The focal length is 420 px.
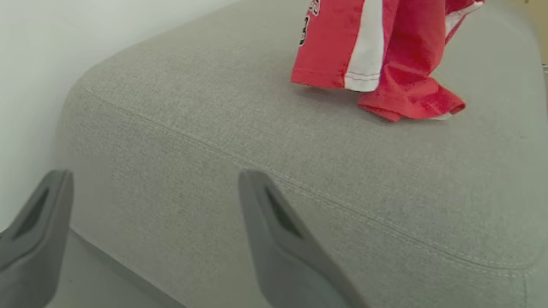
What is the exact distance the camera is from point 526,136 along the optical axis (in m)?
0.533

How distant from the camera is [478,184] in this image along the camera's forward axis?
1.398 ft

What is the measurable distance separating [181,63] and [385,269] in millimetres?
316

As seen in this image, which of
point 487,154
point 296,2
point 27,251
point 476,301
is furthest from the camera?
point 296,2

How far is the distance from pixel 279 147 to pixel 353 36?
4.95 inches

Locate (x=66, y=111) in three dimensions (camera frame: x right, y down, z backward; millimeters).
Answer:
(-263, -54, -497)

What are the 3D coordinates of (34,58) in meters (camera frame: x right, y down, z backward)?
(-0.334, -0.135, -0.532)

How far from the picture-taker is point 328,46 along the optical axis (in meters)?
0.435

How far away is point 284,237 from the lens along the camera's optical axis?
0.280 feet

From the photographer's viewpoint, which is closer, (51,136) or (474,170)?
(474,170)

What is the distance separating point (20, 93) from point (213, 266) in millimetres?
367

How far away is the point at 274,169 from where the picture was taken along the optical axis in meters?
0.418

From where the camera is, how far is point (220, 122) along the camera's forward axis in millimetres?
444

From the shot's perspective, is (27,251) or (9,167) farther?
(9,167)

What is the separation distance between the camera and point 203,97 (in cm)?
46.6

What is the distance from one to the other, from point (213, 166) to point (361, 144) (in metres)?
0.144

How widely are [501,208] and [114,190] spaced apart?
0.382 m

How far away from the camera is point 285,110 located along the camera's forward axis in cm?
46.1

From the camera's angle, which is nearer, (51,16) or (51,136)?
(51,16)

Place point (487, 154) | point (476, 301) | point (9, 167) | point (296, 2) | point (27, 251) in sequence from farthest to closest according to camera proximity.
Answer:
point (296, 2) → point (9, 167) → point (487, 154) → point (476, 301) → point (27, 251)

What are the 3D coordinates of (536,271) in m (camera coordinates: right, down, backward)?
(0.206, 0.093, -0.398)

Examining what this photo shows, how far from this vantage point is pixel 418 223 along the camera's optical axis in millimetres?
394

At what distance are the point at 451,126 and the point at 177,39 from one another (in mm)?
353
